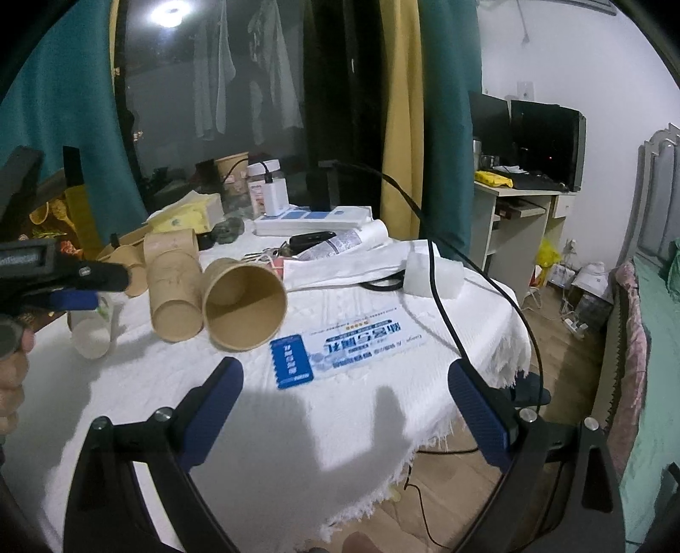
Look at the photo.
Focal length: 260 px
1. Please identify which of the surface at (x=476, y=183) and the surface at (x=509, y=98) is nearest the camera.
the surface at (x=476, y=183)
2. In terms of depth, which comes first from the camera: the surface at (x=213, y=352) or the surface at (x=286, y=245)?
the surface at (x=213, y=352)
3. Guess how far the surface at (x=220, y=239) is from the lens.
417 mm
